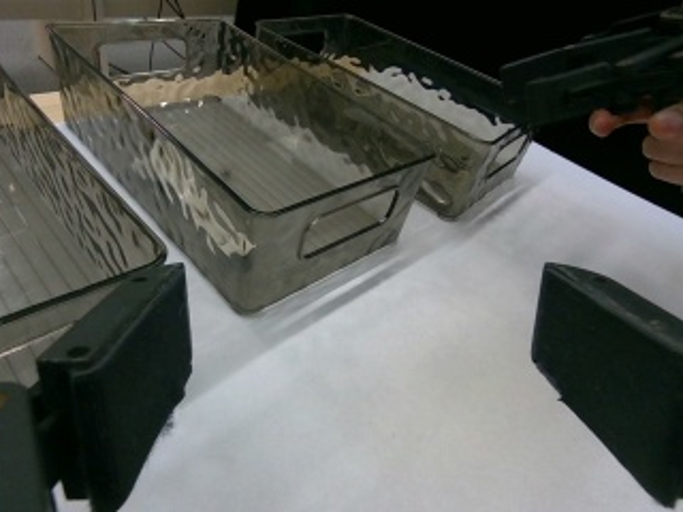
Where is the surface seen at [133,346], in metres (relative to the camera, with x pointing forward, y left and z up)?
(0.072, 0.033, -0.014)

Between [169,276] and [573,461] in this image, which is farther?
[573,461]

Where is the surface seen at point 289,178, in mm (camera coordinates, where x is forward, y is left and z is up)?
(387, 44, 65)

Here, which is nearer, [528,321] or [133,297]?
[133,297]

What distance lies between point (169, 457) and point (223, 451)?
0.91 inches

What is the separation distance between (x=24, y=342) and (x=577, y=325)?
6.71 inches

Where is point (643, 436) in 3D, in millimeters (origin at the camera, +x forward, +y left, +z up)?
(74, -47, -28)

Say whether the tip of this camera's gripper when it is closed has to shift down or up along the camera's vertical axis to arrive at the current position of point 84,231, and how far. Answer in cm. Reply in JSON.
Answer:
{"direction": "up", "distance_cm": 2.1}

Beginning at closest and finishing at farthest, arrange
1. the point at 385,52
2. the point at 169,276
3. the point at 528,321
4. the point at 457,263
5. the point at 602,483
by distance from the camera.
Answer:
the point at 169,276 → the point at 602,483 → the point at 528,321 → the point at 457,263 → the point at 385,52

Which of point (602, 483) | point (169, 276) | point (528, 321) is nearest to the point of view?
point (169, 276)

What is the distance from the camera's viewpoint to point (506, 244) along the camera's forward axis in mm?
393

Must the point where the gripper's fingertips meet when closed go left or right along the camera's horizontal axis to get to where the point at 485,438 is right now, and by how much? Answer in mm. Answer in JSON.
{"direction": "right", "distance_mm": 70}

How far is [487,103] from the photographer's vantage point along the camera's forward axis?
0.48 m

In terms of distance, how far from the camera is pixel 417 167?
11.80 inches

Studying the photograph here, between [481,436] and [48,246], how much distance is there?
0.27 meters

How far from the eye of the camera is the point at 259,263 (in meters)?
0.24

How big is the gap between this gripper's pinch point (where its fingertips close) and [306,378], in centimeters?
14.9

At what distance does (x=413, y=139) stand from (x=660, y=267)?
0.902 ft

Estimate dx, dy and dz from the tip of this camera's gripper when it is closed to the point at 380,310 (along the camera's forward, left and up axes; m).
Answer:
(0.186, -0.019, -0.028)

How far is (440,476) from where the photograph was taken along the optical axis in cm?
22.5

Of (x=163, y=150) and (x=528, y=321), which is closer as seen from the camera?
(x=163, y=150)

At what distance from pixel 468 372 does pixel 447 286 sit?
0.239 feet

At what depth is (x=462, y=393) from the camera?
26.6cm

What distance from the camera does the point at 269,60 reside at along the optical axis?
1.312 feet

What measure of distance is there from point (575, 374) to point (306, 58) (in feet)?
1.30

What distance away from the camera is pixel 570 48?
11.78 inches

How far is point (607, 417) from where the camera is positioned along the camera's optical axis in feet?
0.26
